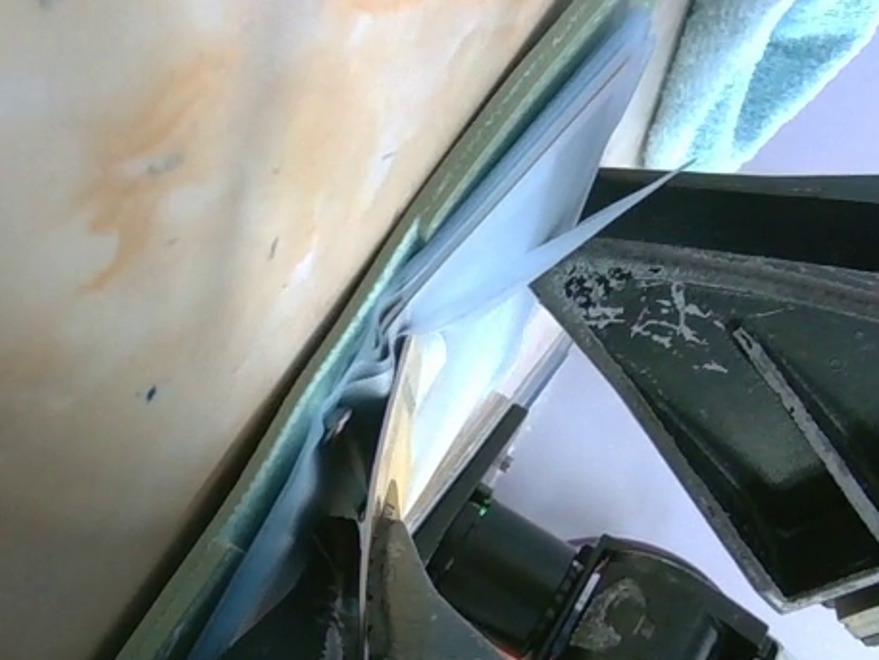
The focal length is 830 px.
In this image, the depth of the light blue towel at (754, 25) is roughly 220mm.
The left/right gap between the gripper fingers and the light blue towel at (754, 25) measures 104mm to the right.
